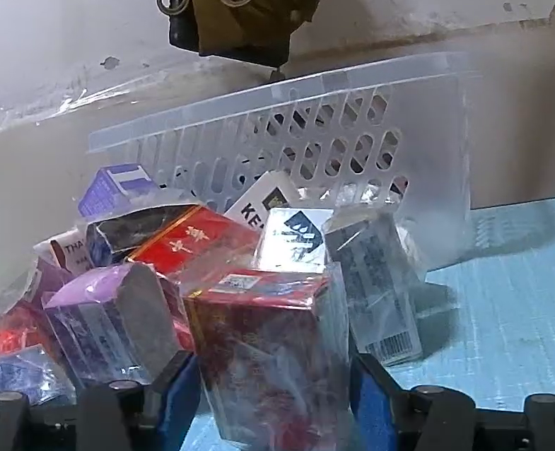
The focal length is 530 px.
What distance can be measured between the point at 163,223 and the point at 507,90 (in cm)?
108.3

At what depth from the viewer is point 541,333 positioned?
206mm

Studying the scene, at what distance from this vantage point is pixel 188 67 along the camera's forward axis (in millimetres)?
1076

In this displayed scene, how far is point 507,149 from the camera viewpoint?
3.742ft

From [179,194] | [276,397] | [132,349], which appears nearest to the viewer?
[276,397]

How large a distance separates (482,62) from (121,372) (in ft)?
3.746

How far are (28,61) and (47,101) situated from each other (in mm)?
107

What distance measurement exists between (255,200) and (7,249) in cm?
104.9

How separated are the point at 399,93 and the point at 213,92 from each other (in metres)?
0.861

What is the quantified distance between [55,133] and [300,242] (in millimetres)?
1011

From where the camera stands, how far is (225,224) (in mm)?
253

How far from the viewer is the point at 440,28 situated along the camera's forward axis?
109.0 centimetres

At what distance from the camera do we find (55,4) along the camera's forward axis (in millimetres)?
1031

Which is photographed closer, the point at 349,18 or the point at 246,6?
the point at 246,6

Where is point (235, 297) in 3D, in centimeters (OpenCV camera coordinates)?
(-1.1, 1.8, 13.2)

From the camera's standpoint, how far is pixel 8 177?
1086mm

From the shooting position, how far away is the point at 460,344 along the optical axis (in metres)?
0.217

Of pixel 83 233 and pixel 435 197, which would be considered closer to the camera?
pixel 83 233

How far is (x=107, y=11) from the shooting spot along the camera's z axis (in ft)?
3.422

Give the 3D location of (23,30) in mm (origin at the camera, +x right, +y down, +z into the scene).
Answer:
(-573, -445, 1035)

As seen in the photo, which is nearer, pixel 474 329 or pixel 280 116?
pixel 474 329

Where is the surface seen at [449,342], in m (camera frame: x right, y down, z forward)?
(0.076, 0.052, 0.221)

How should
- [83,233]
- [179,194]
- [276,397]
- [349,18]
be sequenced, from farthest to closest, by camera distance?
[349,18], [179,194], [83,233], [276,397]
